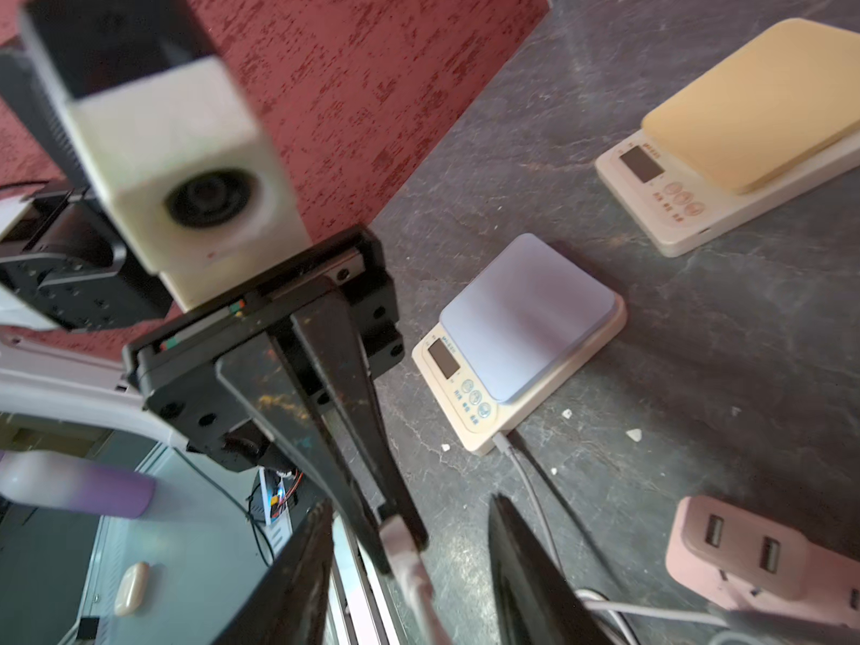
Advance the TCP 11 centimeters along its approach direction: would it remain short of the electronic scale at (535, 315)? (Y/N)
Y.

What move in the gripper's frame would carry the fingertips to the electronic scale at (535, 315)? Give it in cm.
11.2 centimeters right, 5.4 centimeters down, 22.2 centimeters forward.

